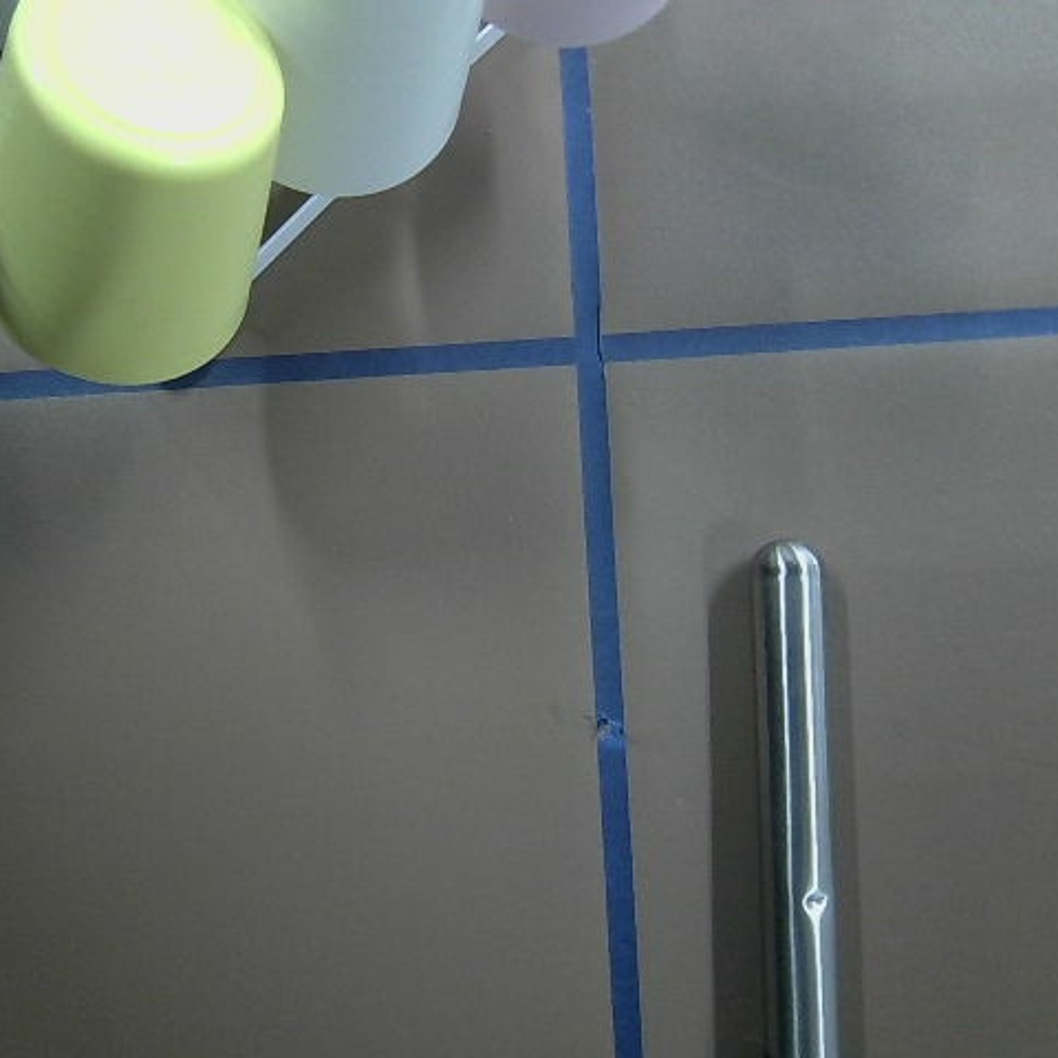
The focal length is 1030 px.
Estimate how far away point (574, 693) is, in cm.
36.0
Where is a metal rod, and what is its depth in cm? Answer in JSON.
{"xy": [785, 571], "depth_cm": 34.1}
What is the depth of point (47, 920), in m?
0.366
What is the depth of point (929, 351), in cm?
35.5
